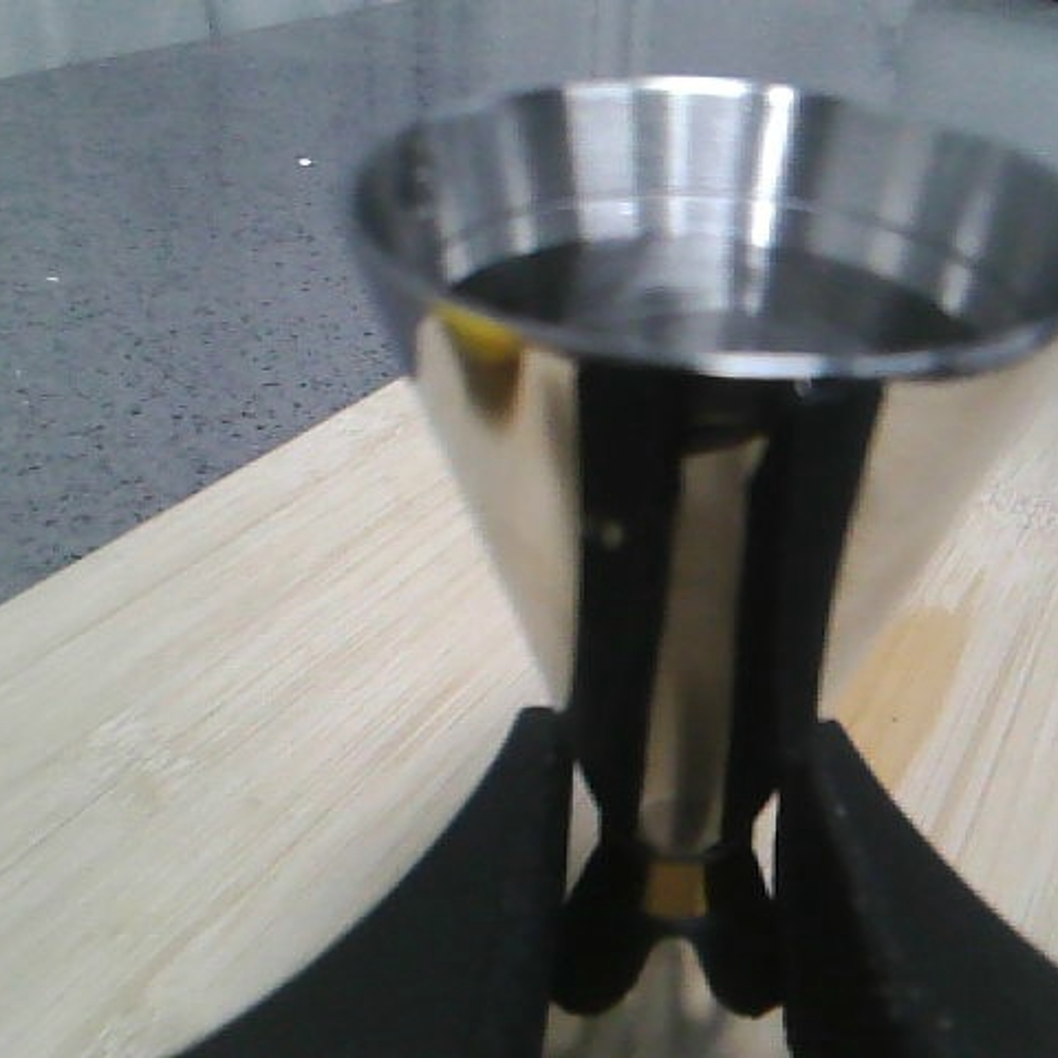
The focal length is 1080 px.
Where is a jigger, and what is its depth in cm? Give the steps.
Pixel: (728, 329)
Edge pixels: (683, 78), (683, 940)
Span in the image = 940 − 78 = 862 px
Actual span ≈ 8.8 cm
Distance from the camera = focal length × actual span / span in the image = 1080 × 8.8 / 862 = 11.0 cm
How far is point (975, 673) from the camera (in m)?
0.202
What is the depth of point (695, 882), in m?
0.109
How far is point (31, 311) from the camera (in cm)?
31.6
